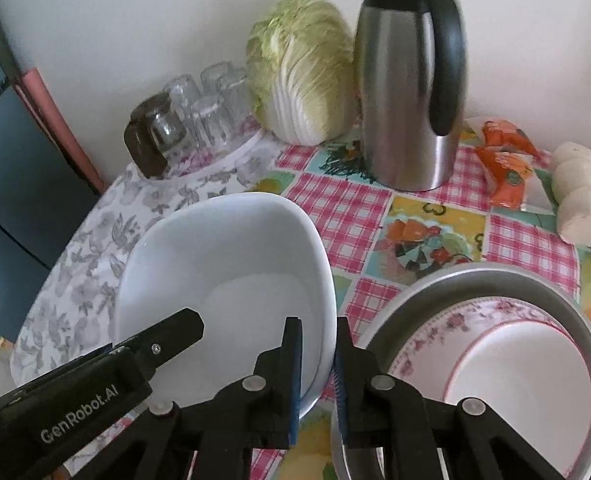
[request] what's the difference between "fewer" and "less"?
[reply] "Fewer" is generally used with things you can count, while "less" goes with amounts you can't count.
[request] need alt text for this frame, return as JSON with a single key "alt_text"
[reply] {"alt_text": "A black robot gripper holding a white bowl above a kitchen table with a patterned tablecloth, dishes and a cabbage"}
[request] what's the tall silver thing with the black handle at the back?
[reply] A metal thermal jug
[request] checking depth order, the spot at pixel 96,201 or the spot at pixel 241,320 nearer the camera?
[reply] the spot at pixel 241,320
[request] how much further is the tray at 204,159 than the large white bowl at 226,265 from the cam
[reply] 286 mm
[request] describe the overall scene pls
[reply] A black gripper is at a white bowl over a table covered with patterned cloths, one floral and one with pink checks and food pictures. Behind it are small glasses, a leafy cabbage, a steel jug and an orange packet against a pale wall. A metal basin with dishes in it sits at the lower right.
